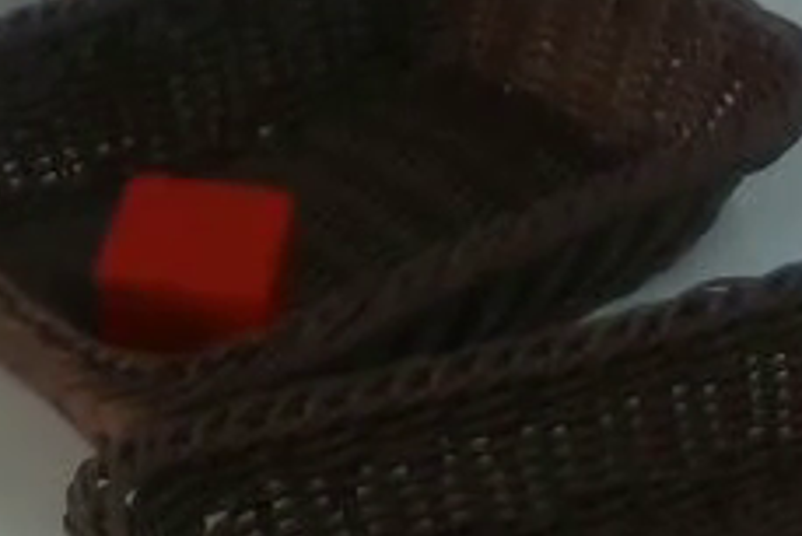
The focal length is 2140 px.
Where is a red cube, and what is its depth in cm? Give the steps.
Pixel: (194, 246)
Edges: (99, 256), (280, 276)
Size in pixels = √((280 − 99)² + (276 − 256)²) = 182 px
Actual size ≈ 5.1 cm
Depth = focal length × actual size ÷ size in pixels = 2140 × 5.1 ÷ 182 = 60.0 cm
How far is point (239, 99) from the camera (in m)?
0.74
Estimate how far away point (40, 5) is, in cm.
70.2
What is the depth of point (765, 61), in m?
0.69
